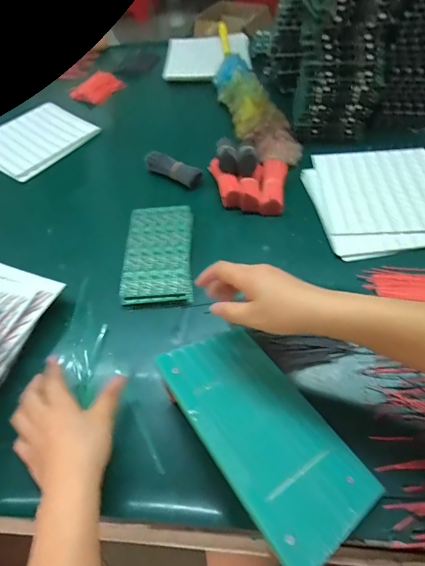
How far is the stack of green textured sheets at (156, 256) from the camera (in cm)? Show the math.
Endpoints: (156, 207), (156, 304)
Real size: about 15.8 cm
Size in the image = 304 - 207 = 97 px
Focal length: about 350 px
Distance from the camera = focal length * real size / size in the image = 350 * 15.8 / 97 = 57.0 cm
